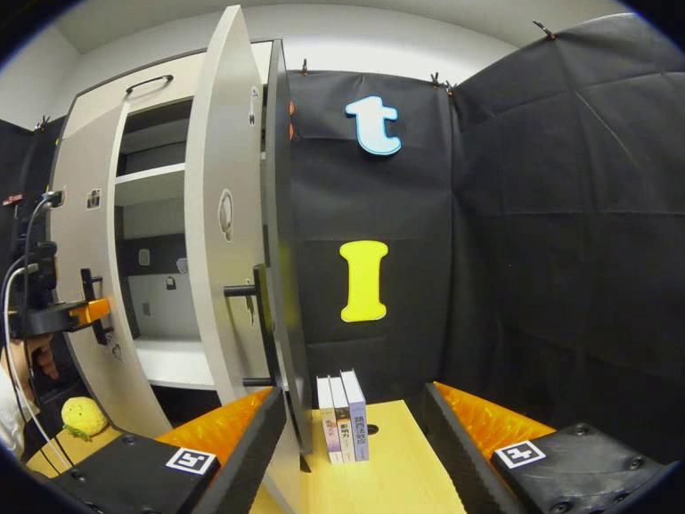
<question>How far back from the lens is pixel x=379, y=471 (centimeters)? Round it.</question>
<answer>Roughly 48 centimeters from the viewpoint.</answer>
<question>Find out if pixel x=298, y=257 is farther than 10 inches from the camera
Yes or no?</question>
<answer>Yes</answer>
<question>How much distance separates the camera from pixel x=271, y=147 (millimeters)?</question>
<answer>369 millimeters, roughly.</answer>
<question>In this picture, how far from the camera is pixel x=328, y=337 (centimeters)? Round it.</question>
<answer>90 centimeters from the camera.</answer>
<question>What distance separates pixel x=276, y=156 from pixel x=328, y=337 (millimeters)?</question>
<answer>Around 692 millimeters, point to point.</answer>
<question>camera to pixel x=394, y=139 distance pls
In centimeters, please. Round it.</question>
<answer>Its depth is about 88 centimeters.</answer>
